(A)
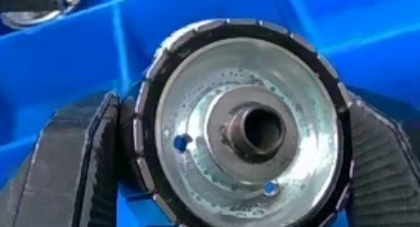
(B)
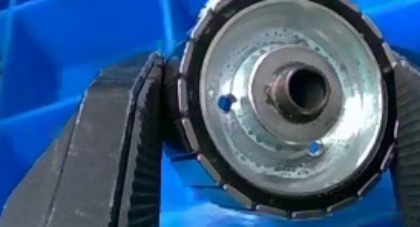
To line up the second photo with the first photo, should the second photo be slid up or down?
down
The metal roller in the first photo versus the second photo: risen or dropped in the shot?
dropped
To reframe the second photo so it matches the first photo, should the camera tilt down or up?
up
